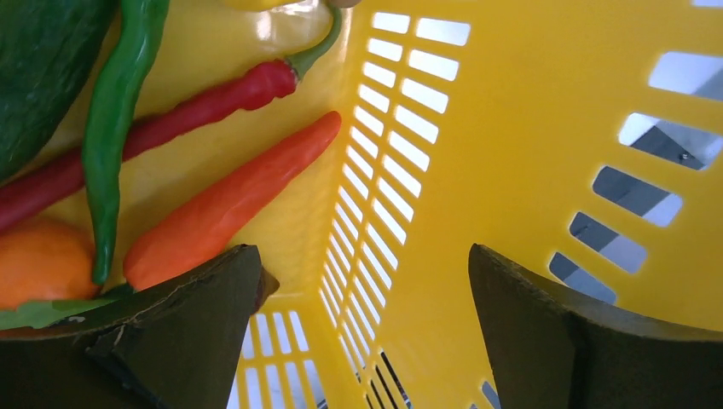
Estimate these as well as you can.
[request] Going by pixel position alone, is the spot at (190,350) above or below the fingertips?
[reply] In the picture, the spot at (190,350) is below the fingertips.
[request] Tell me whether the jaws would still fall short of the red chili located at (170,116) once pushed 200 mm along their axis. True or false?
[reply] False.
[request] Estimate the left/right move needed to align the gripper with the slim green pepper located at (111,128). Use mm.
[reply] I'd say 106 mm to the left.
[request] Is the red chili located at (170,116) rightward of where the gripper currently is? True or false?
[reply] False.
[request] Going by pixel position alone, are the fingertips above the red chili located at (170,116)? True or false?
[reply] False.
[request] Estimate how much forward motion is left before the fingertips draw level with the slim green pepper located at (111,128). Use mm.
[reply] Around 45 mm forward.
